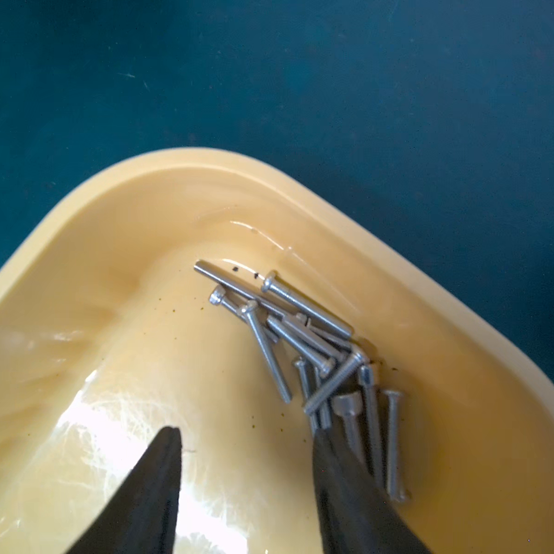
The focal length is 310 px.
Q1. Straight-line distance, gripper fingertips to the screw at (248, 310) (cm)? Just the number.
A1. 5.8

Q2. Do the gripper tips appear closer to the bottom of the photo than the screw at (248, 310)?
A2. yes

